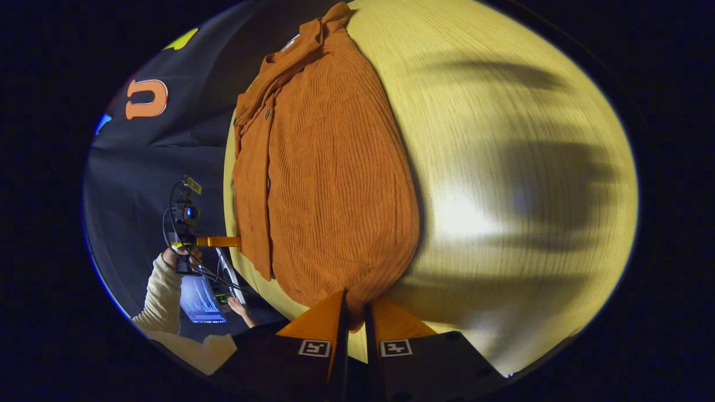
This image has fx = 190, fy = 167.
Operator: what depth is the surface at 457,298 at
Answer in centimeters. Answer in JSON.
Robot: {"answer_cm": 9.3}
Operator: How much extra distance from the camera does the surface at 264,233 have compared with the surface at 398,185, in centimeters? Answer in JSON.
Robot: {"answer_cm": 13.2}
Operator: At what distance from the camera does the surface at 279,249 appear, in centimeters? Answer in JSON.
Robot: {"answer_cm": 21.4}
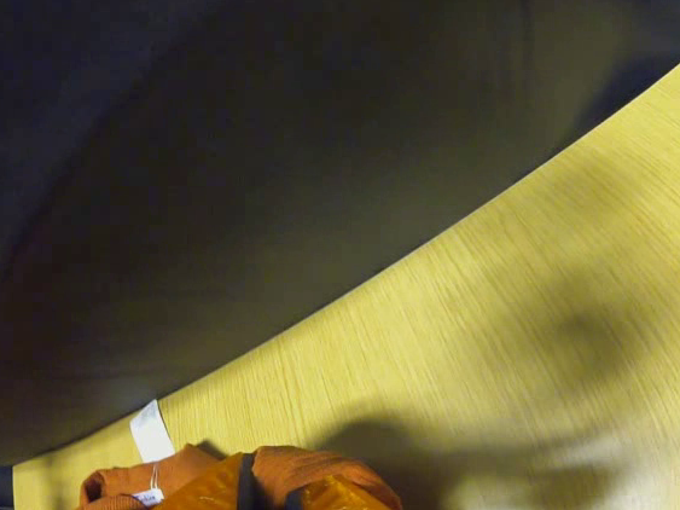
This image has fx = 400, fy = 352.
Operator: what depth is the surface at 550,271 at
Answer in centimeters. Answer in JSON.
Robot: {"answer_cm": 19.4}
Operator: How much extra distance from the camera does the surface at 402,251 have compared with the surface at 342,255, in centimeters? Answer in JSON.
Robot: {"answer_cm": 3.2}
Operator: At what distance from the camera does the surface at 465,266 appear, in centimeters? Answer in JSON.
Robot: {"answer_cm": 22.4}
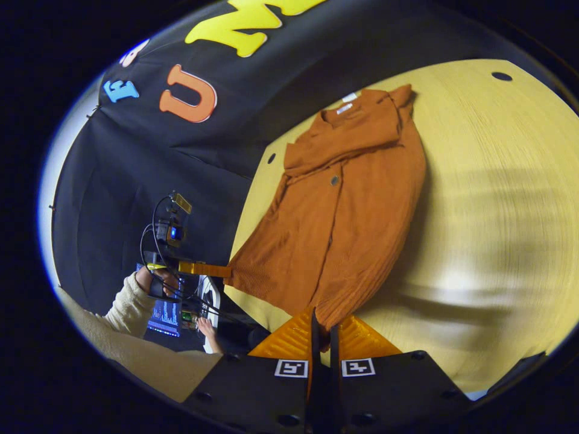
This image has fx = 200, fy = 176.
Operator: what depth is the surface at 299,173 at
Answer in centimeters. Answer in JSON.
Robot: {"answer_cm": 49.6}
Operator: How much extra distance from the camera does the surface at 352,210 have compared with the surface at 430,170, in centimeters? Answer in JSON.
Robot: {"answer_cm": 8.9}
Operator: At what distance from the camera does the surface at 272,173 appear, in centimeters? Answer in JSON.
Robot: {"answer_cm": 70.6}
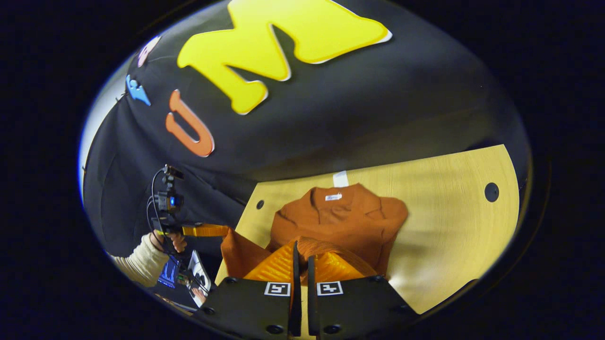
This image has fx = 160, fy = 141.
Operator: what depth is the surface at 242,90 at
Answer in centimeters. Answer in JSON.
Robot: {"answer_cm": 23.7}
Operator: How much extra distance from the camera does the surface at 337,212 have compared with the surface at 363,225, in centimeters? Answer in JSON.
Robot: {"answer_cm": 8.1}
Operator: At what distance from the camera does the surface at 309,232 appear, in centimeters? Answer in JSON.
Robot: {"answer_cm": 40.0}
